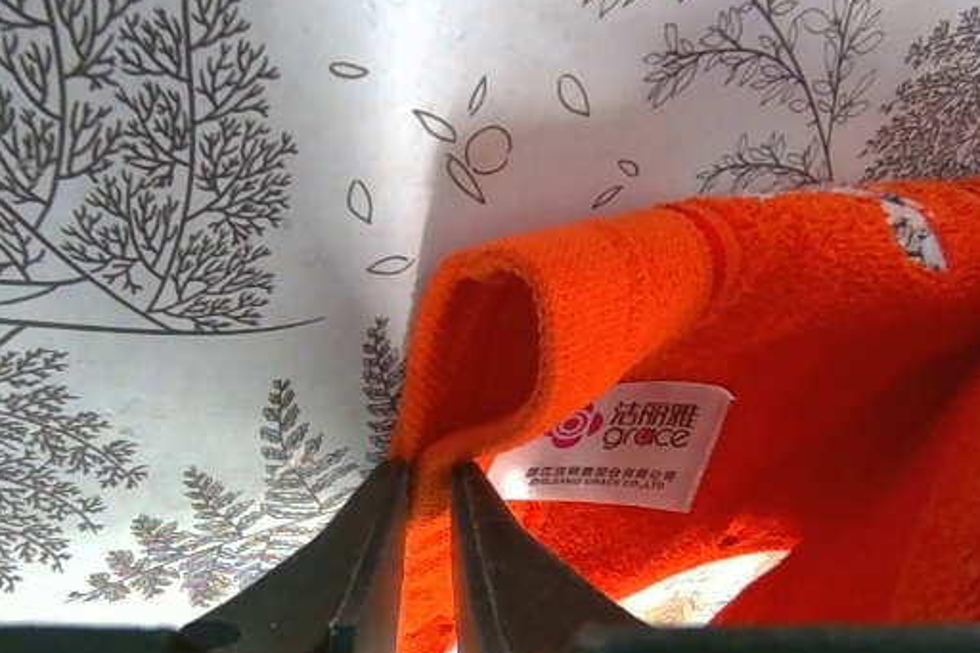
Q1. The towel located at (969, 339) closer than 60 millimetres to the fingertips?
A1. No

